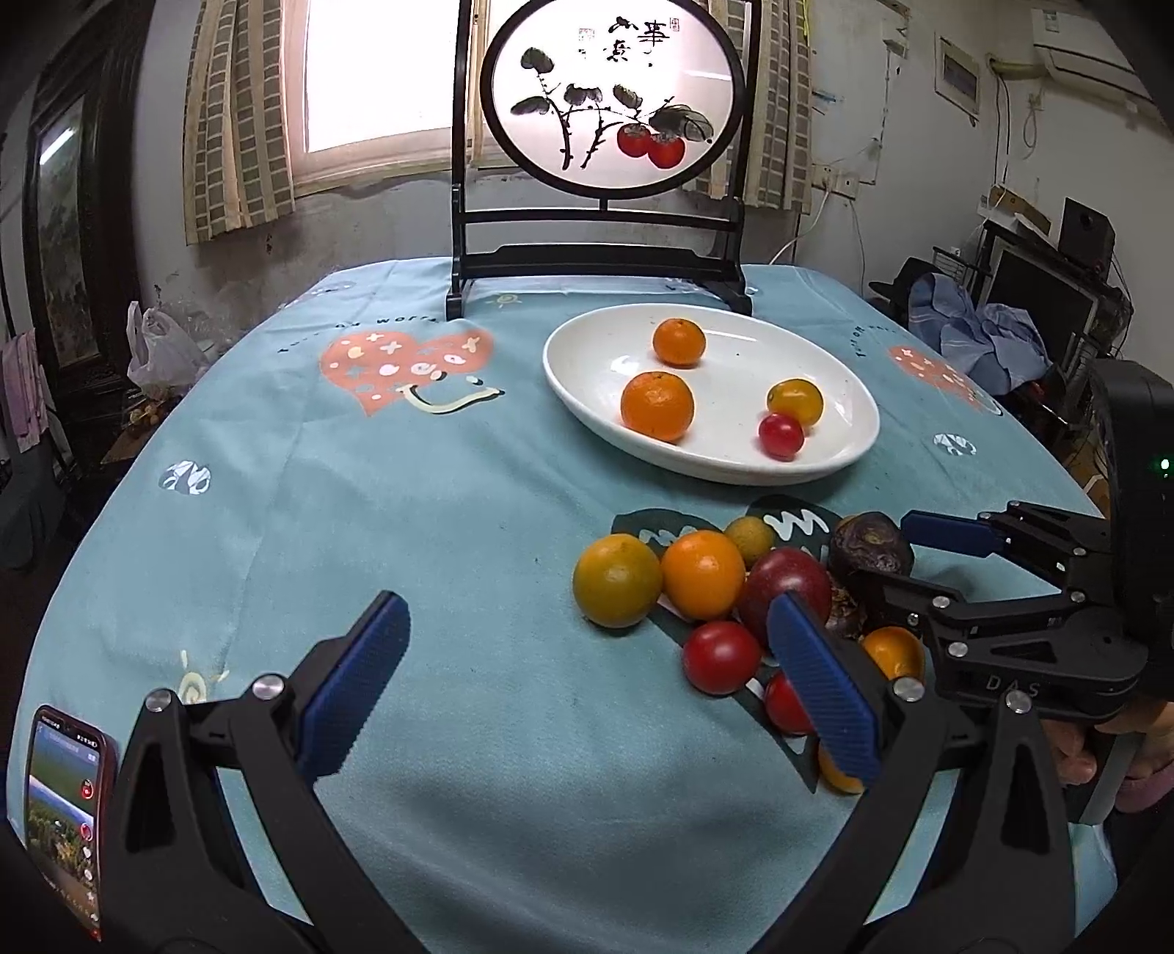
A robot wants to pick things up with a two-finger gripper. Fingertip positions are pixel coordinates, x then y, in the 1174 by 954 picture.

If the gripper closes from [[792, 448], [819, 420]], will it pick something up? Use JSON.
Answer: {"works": false, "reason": "finger_hits_object"}

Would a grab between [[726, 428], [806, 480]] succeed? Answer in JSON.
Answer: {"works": false, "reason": "slips"}

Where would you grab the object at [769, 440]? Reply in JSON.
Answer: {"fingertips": [[743, 434], [812, 452]]}

